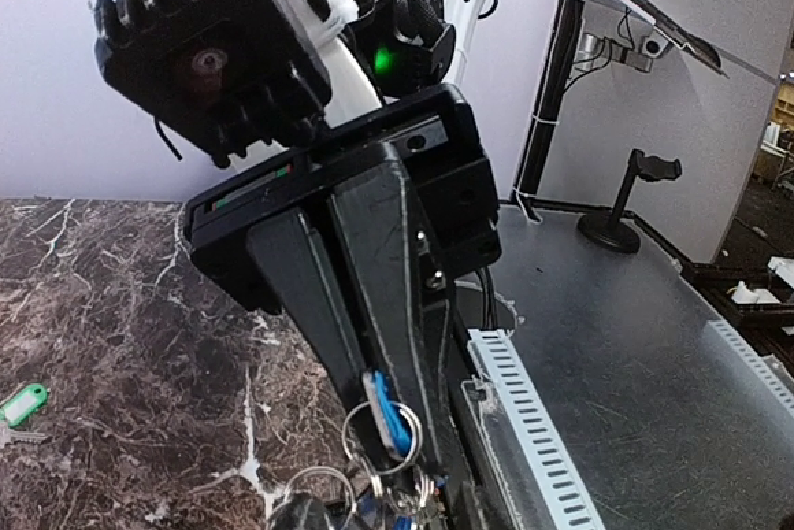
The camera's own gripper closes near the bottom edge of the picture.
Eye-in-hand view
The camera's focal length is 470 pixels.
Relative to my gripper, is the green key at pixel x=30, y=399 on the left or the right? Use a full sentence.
From the hand's current position, the green key at pixel x=30, y=399 is to the left.
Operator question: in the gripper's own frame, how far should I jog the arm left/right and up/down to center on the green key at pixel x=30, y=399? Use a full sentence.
To center the green key at pixel x=30, y=399 on the tool axis, the gripper moves 10.8 in to the left and 4.9 in down.
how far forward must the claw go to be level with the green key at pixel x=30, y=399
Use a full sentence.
In the gripper's forward direction, the gap from the tips to the green key at pixel x=30, y=399 measures 6.0 in.
